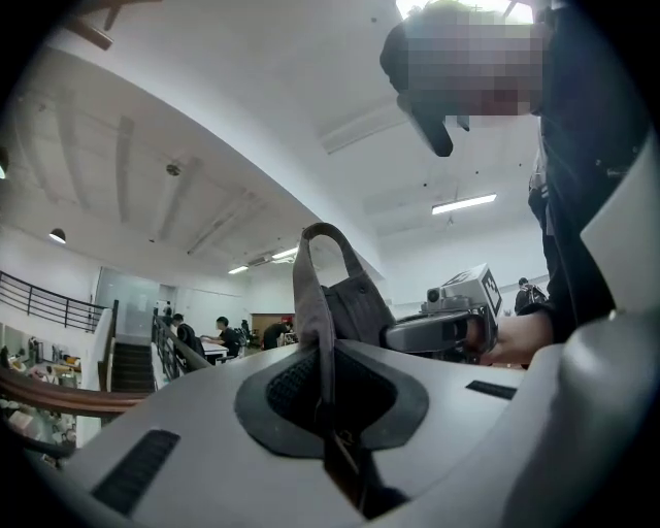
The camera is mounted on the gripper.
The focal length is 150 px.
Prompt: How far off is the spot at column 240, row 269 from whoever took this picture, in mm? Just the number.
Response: 4796

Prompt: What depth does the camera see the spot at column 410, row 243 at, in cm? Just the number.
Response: 347.0

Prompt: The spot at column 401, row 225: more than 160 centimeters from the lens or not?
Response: yes

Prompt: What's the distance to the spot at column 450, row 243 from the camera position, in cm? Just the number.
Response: 303.4

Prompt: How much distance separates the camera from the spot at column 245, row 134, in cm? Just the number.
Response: 79.5

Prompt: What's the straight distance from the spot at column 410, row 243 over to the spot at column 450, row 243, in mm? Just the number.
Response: 925

